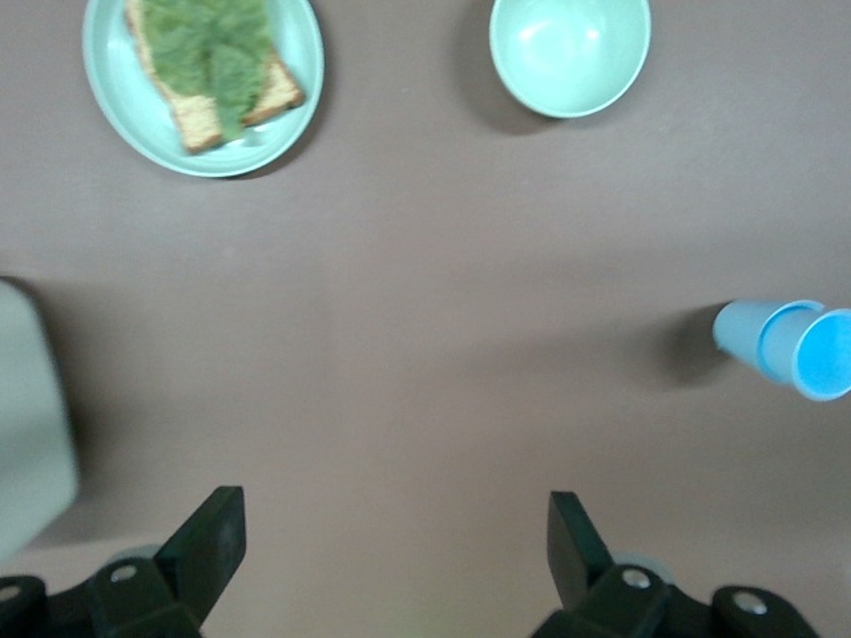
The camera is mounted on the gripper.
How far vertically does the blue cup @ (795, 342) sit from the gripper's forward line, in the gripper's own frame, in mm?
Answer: up: 25
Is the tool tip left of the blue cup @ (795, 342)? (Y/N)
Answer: Y
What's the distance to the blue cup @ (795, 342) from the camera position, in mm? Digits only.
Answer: 421
